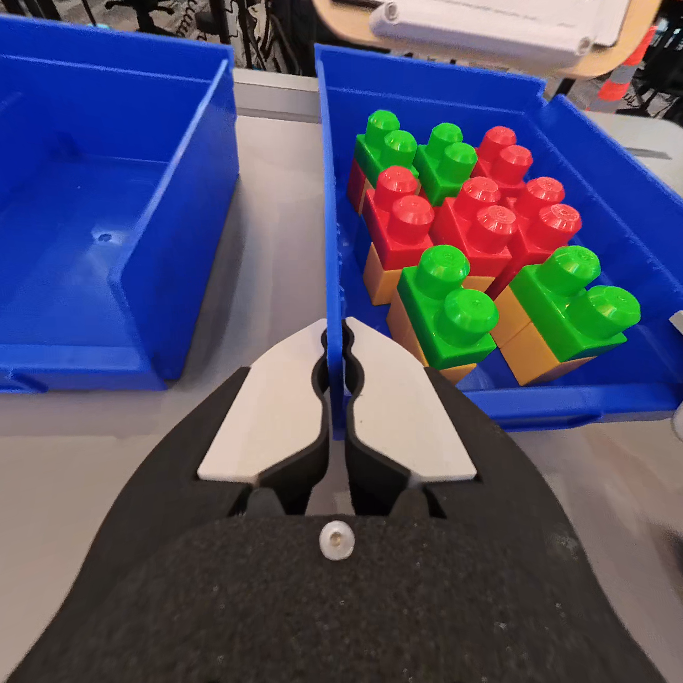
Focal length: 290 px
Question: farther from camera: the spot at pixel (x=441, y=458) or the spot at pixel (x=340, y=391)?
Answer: The spot at pixel (x=340, y=391).

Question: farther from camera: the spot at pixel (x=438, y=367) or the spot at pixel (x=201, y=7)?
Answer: The spot at pixel (x=201, y=7).

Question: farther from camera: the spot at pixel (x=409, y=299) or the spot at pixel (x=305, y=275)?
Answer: The spot at pixel (x=305, y=275).

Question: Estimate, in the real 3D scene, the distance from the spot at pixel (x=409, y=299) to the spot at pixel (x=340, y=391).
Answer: 8.0 centimeters.

